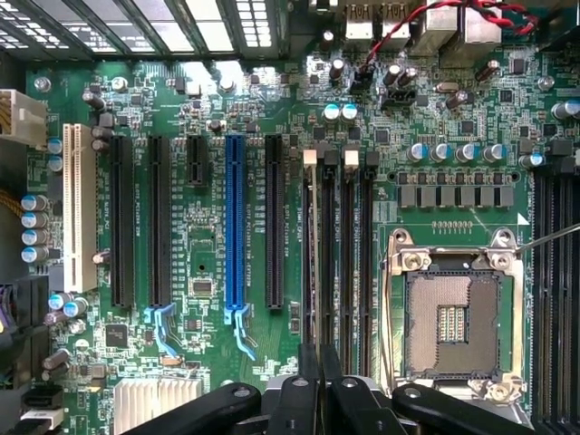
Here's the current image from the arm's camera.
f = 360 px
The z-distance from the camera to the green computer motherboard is 19.1 cm.
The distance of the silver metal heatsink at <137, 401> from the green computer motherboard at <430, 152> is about 20.5 cm.
